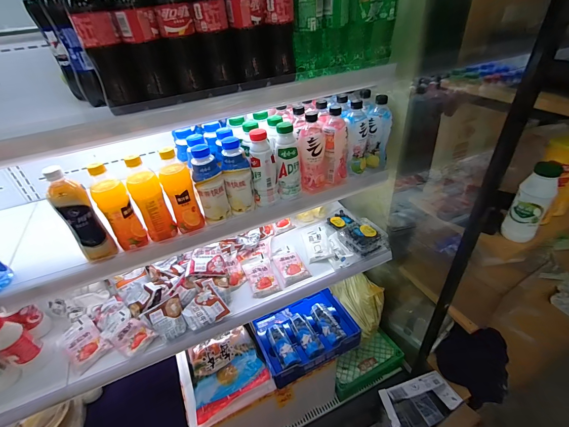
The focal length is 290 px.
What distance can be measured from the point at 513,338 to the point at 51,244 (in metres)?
1.659

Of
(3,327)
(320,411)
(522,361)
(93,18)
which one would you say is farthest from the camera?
(522,361)

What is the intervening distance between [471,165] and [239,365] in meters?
1.144

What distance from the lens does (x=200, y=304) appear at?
31.67 inches

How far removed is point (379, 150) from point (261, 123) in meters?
0.326

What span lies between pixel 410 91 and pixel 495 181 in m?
0.320

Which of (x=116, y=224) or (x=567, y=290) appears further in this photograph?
(x=567, y=290)

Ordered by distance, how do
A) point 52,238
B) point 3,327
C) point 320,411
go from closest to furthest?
point 3,327, point 52,238, point 320,411

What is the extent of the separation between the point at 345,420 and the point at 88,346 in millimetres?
877

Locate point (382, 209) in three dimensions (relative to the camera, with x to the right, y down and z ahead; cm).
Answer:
(33.8, -1.3, 99.4)

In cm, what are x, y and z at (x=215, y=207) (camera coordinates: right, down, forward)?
(-16.1, -1.4, 67.5)

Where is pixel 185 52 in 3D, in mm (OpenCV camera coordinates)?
(-184, -297, 535)

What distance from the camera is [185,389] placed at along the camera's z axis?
2.665ft

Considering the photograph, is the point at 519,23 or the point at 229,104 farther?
the point at 229,104

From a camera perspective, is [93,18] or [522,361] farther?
[522,361]

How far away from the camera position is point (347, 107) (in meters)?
0.772

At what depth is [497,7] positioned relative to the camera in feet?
1.919

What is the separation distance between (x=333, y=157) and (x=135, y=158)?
0.453 m

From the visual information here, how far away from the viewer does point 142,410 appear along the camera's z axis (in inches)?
42.04

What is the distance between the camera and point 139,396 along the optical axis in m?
1.081

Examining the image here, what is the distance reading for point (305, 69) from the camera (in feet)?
2.136

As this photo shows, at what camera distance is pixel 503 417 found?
1.307 m

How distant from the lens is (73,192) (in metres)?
0.552
